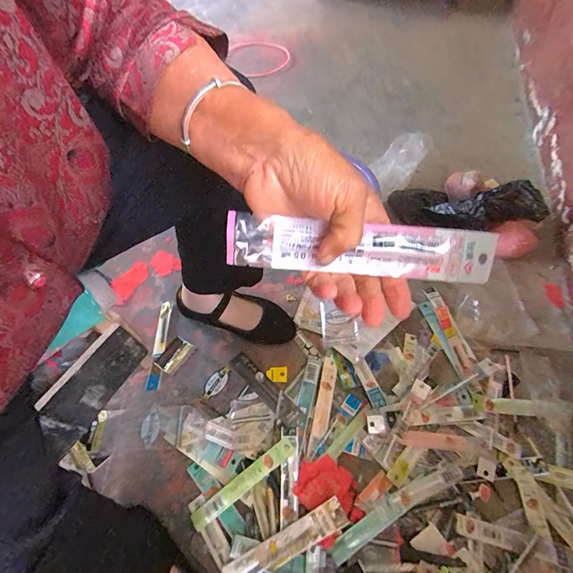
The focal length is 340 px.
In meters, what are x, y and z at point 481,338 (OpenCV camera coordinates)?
(0.372, 0.100, 0.652)

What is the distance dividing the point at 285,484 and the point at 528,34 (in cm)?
189.8

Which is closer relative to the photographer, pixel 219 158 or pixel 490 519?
pixel 219 158

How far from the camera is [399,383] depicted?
593mm

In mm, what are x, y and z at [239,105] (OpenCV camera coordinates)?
(-30, -116, 218)

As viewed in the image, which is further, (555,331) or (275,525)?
(555,331)

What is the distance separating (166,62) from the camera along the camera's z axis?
237 mm

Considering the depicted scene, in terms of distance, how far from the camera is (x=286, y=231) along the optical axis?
0.728 ft

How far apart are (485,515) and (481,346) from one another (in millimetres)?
280

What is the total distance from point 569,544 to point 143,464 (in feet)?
2.081

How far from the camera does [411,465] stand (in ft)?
1.711

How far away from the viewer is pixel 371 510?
48.5 centimetres

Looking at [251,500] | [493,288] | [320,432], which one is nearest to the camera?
[251,500]

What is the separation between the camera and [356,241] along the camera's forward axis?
0.201 metres

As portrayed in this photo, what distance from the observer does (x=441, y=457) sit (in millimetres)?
535

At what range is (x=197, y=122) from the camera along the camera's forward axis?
0.230 metres

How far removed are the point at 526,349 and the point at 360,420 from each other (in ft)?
1.165

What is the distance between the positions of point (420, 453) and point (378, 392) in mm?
108

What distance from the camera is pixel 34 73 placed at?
0.559 ft

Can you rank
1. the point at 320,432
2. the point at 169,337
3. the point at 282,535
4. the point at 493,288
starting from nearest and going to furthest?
the point at 282,535, the point at 320,432, the point at 169,337, the point at 493,288

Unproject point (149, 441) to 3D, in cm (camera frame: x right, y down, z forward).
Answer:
(-22.3, 25.2, 55.3)

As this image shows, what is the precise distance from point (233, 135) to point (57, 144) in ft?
0.338

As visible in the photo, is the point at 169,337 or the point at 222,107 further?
the point at 169,337
